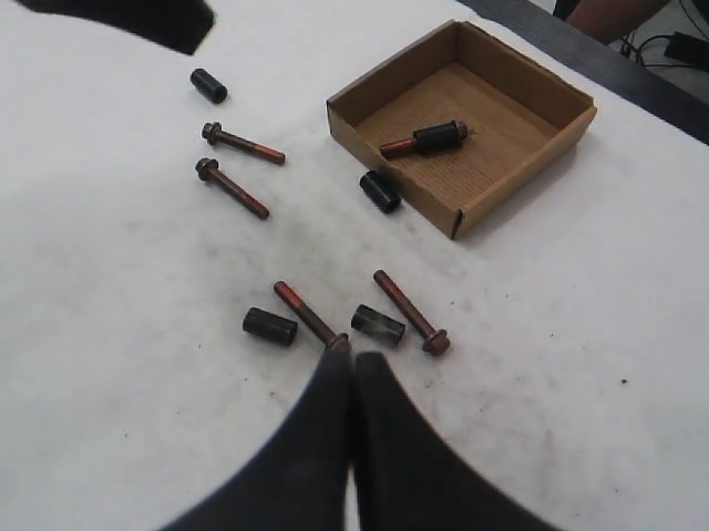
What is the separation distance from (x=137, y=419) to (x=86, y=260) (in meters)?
0.135

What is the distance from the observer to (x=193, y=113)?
19.40 inches

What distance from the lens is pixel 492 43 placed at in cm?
46.9

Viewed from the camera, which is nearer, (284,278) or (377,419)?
(377,419)

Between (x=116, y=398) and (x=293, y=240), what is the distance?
16.1 cm

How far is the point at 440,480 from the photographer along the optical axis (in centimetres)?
7.1

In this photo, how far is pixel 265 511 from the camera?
63 mm

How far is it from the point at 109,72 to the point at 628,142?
0.476 m

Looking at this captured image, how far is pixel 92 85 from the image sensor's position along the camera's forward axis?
1.694 feet

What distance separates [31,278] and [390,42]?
37.6 centimetres

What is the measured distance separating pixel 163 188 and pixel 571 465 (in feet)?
1.176

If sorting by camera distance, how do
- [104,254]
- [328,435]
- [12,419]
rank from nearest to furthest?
1. [328,435]
2. [12,419]
3. [104,254]

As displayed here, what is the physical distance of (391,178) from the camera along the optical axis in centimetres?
42.1

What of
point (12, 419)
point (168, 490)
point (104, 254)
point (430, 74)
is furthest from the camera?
point (430, 74)

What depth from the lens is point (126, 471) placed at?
33.5 centimetres

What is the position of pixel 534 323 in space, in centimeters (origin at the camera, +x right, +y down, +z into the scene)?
(12.2, 5.6, 37.3)

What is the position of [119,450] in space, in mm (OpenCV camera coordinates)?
(-148, 131, 342)

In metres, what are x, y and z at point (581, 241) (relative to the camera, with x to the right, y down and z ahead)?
(0.167, 0.000, 0.406)

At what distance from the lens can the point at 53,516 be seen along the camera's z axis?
0.324 meters

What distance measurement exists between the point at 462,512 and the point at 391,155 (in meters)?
0.401

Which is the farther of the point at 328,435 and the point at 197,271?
the point at 197,271

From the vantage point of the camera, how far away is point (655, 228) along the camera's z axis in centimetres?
40.9

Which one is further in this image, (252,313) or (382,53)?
(382,53)
